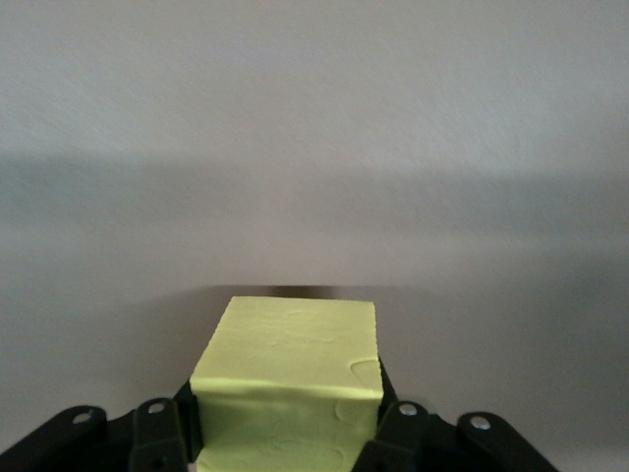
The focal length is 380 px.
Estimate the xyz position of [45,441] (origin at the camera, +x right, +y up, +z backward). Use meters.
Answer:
(-0.069, -0.051, -0.096)

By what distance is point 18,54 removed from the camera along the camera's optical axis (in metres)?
0.16

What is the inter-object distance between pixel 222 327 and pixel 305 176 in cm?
8.3

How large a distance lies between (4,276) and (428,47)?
230 millimetres

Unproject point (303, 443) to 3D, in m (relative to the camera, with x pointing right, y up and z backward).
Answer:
(-0.005, -0.065, -0.121)

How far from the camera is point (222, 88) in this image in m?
0.17

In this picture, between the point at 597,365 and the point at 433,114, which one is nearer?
the point at 433,114

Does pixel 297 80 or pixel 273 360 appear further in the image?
pixel 297 80

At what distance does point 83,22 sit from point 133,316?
0.14m

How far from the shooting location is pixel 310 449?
12.2 cm

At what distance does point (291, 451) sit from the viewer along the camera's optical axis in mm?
123

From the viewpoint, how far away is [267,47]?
0.568 feet

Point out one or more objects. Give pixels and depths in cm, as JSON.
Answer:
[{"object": "held block", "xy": [290, 365], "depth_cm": 12.2}]

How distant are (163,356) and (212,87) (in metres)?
0.14

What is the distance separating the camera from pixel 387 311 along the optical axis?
0.20 metres

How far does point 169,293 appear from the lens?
0.625 ft

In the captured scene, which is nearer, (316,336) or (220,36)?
(316,336)

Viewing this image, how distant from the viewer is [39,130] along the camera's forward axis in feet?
0.56
